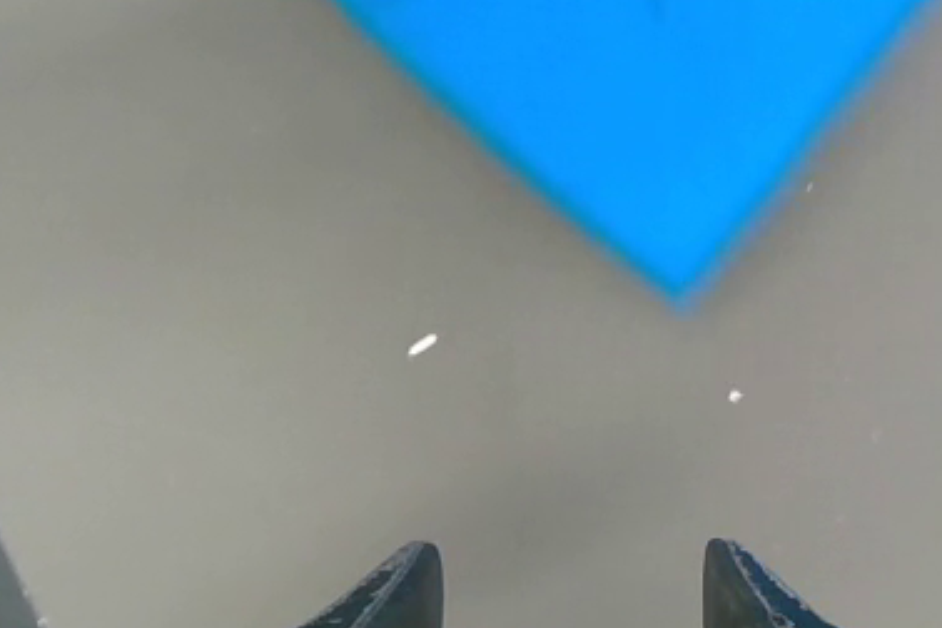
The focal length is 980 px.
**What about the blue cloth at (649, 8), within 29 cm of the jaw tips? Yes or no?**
yes

